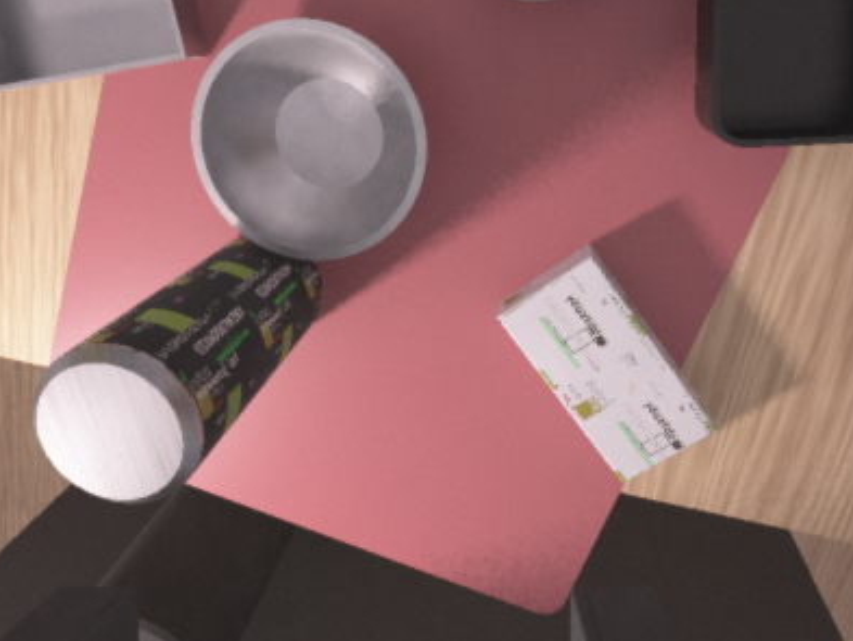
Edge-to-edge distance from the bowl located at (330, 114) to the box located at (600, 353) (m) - 0.060 meters
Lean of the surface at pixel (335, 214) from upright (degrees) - 42 degrees
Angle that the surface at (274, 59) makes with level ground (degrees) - 54 degrees
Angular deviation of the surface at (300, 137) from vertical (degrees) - 90 degrees
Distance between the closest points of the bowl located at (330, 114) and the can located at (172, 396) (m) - 0.005 meters
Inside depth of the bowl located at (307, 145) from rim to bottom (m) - 0.030 meters
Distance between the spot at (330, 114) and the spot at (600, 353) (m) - 0.153 meters
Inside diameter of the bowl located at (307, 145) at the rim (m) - 0.086 meters
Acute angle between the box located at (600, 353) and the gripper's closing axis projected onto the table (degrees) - 53 degrees
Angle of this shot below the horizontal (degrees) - 67 degrees
